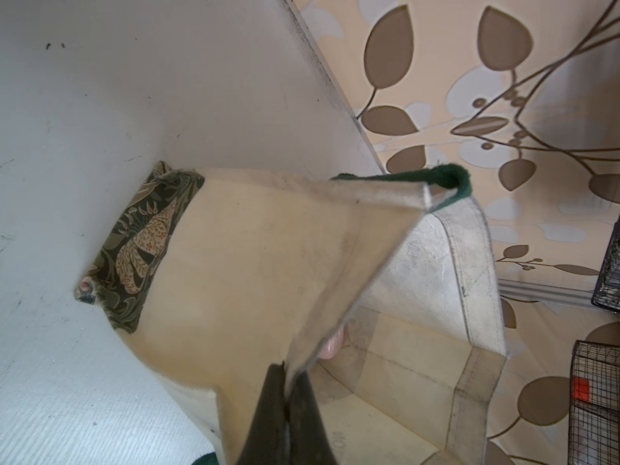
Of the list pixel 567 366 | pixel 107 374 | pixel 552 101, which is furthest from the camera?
pixel 567 366

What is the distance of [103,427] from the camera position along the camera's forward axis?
0.208m

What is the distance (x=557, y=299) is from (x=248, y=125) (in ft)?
3.001

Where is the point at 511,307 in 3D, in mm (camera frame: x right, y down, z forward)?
(586, 206, 819)

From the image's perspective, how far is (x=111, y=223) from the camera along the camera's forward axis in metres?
0.207

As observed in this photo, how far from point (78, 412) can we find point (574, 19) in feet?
1.947

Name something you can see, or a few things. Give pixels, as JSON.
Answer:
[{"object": "leaf-patterned bottom band", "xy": [133, 249]}]

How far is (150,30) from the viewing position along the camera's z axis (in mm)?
223

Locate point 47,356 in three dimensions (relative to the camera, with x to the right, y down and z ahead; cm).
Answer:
(-19.9, 8.8, 17.9)

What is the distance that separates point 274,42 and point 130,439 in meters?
0.437

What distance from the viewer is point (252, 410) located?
0.113 m

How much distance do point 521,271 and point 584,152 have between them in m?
0.431

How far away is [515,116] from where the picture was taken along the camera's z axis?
40.9cm

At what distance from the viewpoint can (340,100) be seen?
435 millimetres

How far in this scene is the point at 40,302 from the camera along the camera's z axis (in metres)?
0.176

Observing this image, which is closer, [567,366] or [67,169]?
[67,169]

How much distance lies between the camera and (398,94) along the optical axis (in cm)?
44.2

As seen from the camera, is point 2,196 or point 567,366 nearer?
point 2,196
